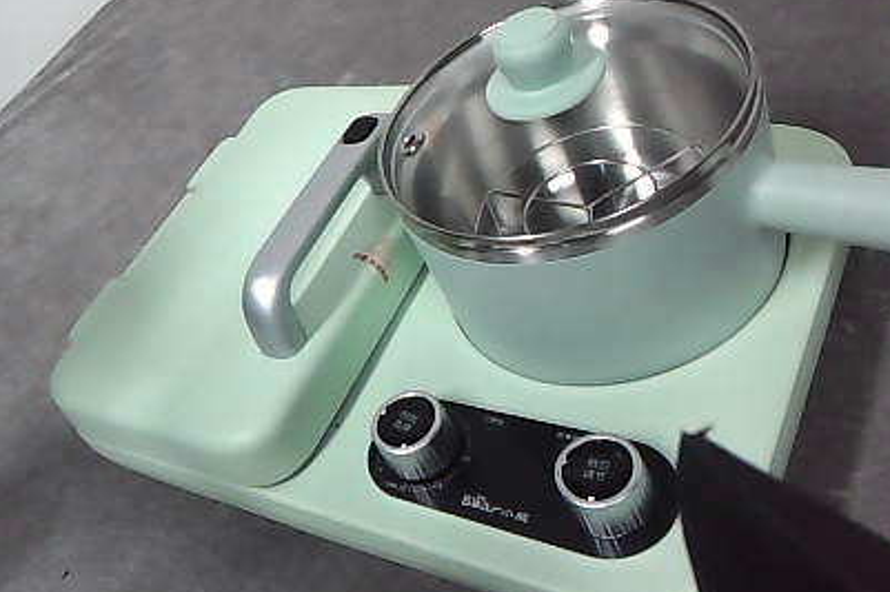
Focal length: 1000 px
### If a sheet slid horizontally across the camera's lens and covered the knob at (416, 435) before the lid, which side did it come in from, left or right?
left

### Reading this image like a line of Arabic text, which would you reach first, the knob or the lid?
the lid

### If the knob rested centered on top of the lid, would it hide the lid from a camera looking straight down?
no

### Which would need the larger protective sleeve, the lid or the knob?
the lid

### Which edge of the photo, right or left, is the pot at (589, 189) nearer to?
right

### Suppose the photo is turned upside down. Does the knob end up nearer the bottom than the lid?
no

